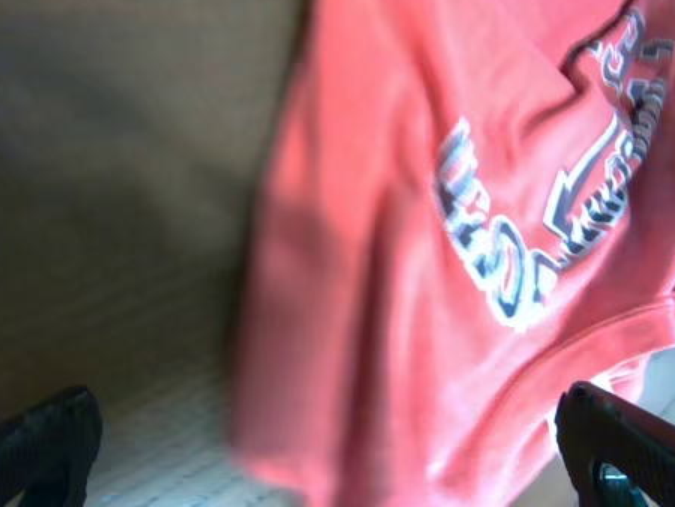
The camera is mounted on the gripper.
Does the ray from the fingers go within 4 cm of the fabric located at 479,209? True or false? False
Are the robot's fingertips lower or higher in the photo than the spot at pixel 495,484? Higher
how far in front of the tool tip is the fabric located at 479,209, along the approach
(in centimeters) 12.5 cm
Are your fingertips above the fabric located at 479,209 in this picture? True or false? False
